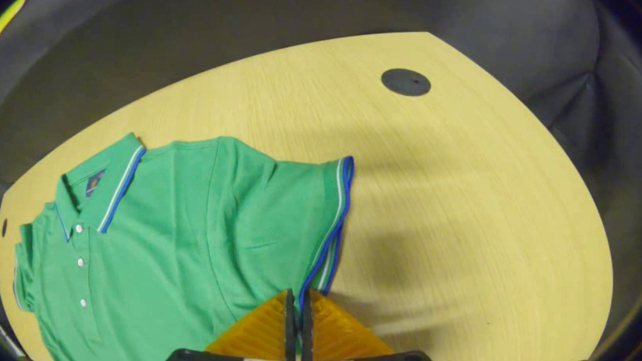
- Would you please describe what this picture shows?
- A green polo shirt with blue and white trim lies on a light wooden table, with the orange fingers of a gripper at its sleeve.
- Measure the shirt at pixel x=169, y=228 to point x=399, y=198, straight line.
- 0.179 m
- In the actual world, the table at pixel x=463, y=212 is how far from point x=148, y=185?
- 0.271 m
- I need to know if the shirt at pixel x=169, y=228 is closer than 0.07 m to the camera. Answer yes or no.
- no
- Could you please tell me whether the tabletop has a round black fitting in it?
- Yes, there is a round black fitting in the tabletop.
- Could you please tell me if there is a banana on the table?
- No, there is no banana on the table.
